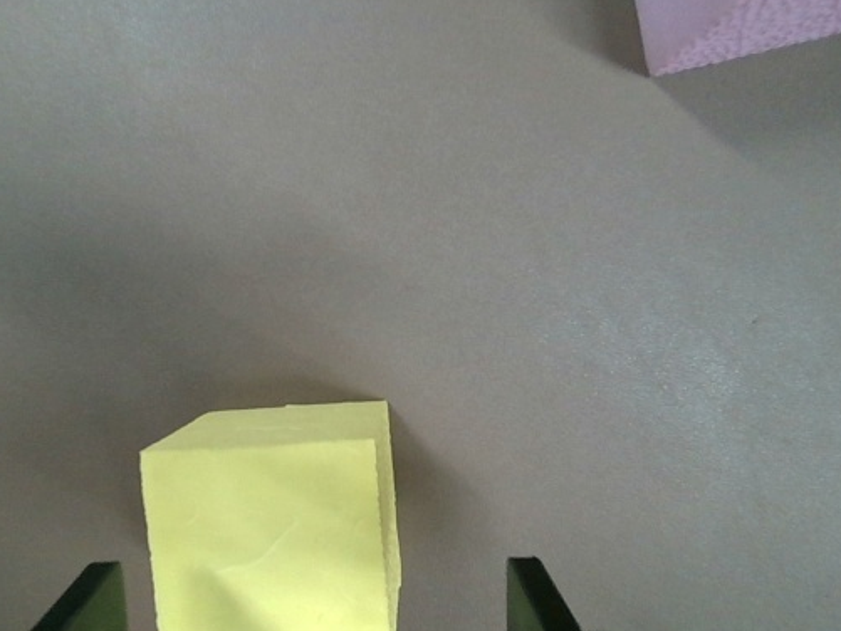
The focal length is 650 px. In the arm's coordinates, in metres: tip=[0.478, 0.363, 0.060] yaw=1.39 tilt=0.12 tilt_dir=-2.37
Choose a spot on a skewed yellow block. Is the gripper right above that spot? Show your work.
Skewed yellow block: at (272, 505)
Where the gripper would land: (320, 558)
Offset right in the picture ≈ -0.013 m
Offset up in the picture ≈ 0.014 m
Picture right, in the arm's axes = (cos(yaw), sin(yaw)) = (cos(1.39), sin(1.39)) = (0.180, 0.984)
Picture up, in the arm's axes = (-sin(yaw), cos(yaw)) = (-0.984, 0.180)
Move = offset right * picture right + offset up * picture up = -0.013 * (0.180, 0.984) + 0.014 * (-0.984, 0.180) = (-0.016, -0.010) m
Target = tip + move = (0.478, 0.363) + (-0.016, -0.010) = (0.462, 0.353) m
Length of the move = sqrt((-0.016)^2 + (-0.010)^2) = 0.019 m
Lined up (within 0.02 m)? 0.019 < 0.02, so yes
